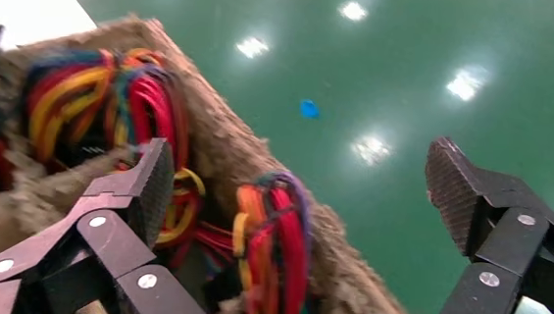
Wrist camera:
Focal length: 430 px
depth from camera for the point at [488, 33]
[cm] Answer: 217.7 centimetres
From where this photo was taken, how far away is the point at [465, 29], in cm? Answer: 214.9 centimetres
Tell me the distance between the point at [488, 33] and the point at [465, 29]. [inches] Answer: 5.4 inches
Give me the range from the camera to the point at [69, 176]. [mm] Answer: 221 millimetres
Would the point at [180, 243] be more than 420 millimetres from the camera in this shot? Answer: no
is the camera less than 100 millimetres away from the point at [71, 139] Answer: no
